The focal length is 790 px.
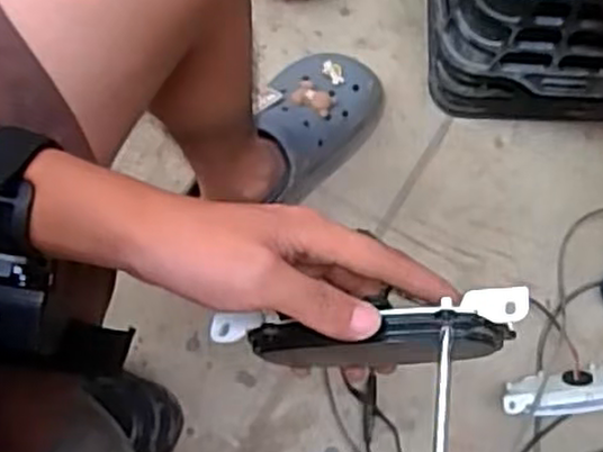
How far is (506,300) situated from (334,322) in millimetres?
77

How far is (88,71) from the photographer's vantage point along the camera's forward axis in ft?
1.359

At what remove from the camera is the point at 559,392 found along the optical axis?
2.363 feet

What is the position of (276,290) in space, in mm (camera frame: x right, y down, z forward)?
(-11, 28, 337)

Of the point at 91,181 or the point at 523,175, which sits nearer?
the point at 91,181

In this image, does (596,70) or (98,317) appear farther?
(596,70)

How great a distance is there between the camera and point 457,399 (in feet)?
2.518

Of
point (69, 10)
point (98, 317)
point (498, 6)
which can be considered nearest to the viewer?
point (69, 10)

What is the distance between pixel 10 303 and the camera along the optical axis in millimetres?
373

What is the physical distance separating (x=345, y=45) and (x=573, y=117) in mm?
261

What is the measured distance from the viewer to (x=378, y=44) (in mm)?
870

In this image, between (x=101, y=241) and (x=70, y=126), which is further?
(x=70, y=126)

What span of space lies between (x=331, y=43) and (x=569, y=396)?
1.475 ft

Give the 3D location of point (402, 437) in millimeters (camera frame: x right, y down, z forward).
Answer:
(98, 207, 762)

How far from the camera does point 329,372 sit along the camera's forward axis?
778mm

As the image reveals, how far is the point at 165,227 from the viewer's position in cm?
34.8

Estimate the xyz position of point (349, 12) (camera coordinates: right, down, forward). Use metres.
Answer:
(0.054, -0.239, 0.879)

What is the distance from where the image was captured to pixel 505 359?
30.40 inches

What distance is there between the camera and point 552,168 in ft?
2.688

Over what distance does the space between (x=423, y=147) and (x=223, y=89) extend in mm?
339

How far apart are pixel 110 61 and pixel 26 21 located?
0.145 ft

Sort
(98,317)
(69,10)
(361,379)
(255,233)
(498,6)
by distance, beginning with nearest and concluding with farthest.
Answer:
(255,233)
(69,10)
(98,317)
(498,6)
(361,379)

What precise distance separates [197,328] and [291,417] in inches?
5.12
